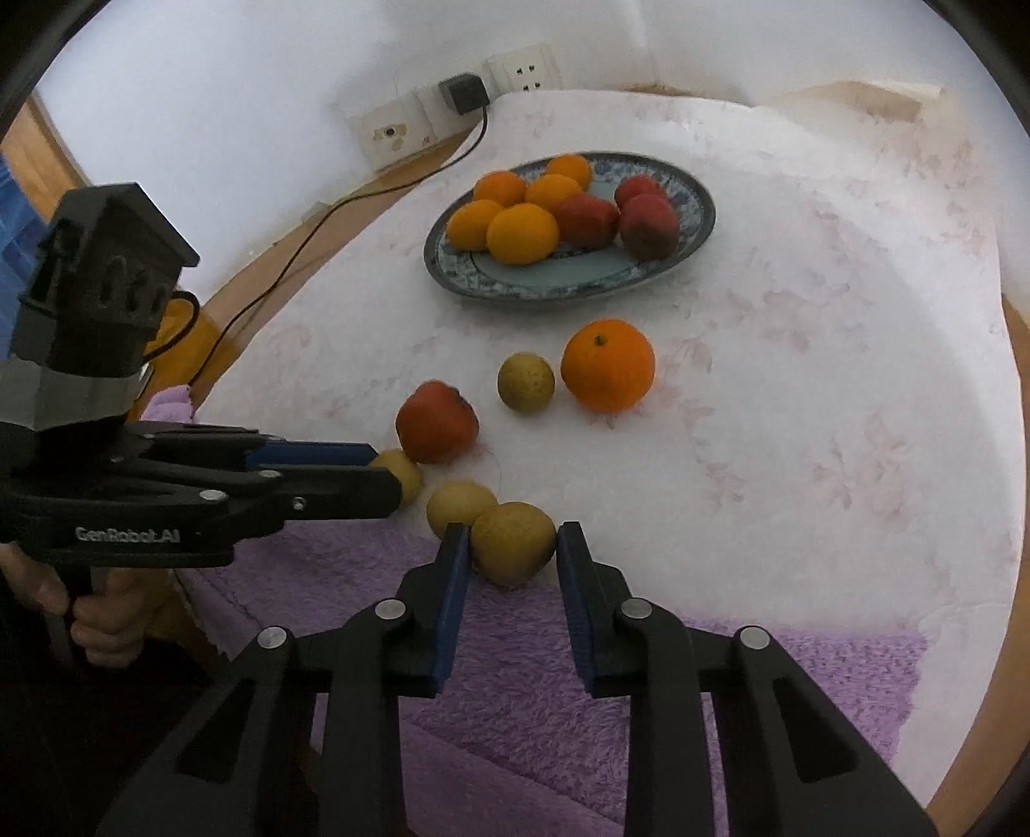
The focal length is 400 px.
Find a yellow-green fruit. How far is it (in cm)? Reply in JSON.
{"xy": [513, 536], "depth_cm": 11.2}
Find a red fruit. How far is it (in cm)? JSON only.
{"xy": [438, 425], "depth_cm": 14.3}
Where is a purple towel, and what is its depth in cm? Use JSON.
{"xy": [513, 754], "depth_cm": 9.3}
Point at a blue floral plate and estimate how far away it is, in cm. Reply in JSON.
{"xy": [570, 274], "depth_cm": 19.3}
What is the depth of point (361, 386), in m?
0.205
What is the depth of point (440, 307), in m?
0.217
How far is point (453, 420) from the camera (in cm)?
14.5
